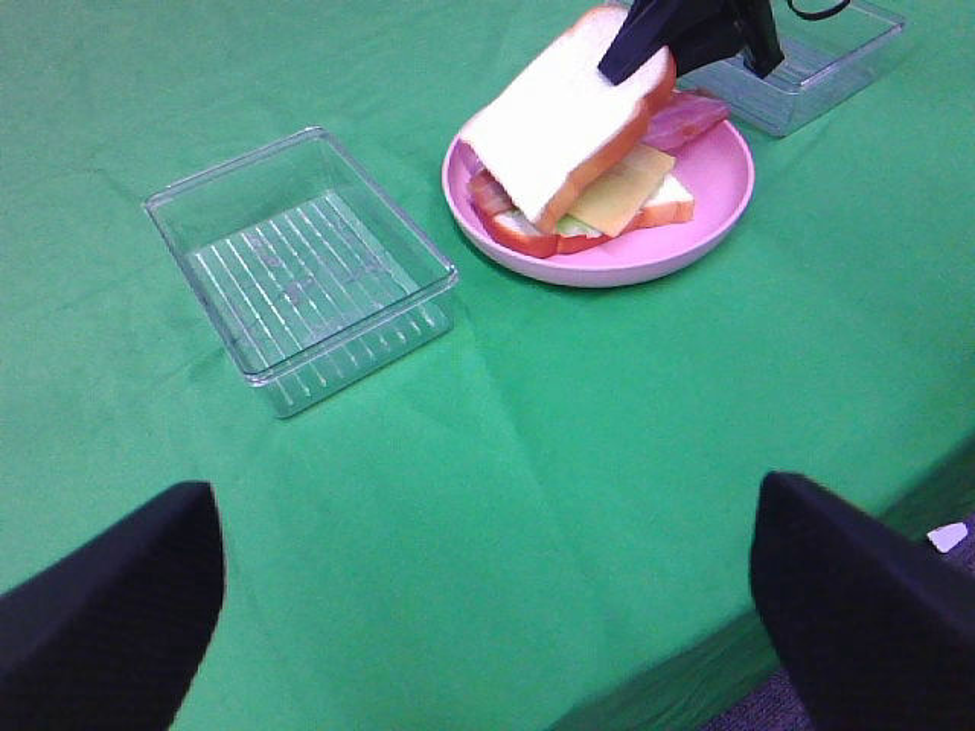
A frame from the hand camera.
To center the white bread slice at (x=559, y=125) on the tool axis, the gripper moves 5.3 cm right and 2.6 cm up.
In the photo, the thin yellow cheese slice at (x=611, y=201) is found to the right of the gripper.
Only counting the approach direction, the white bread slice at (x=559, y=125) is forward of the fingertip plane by 38.7 cm.
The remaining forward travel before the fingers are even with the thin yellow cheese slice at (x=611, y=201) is 39.6 cm.
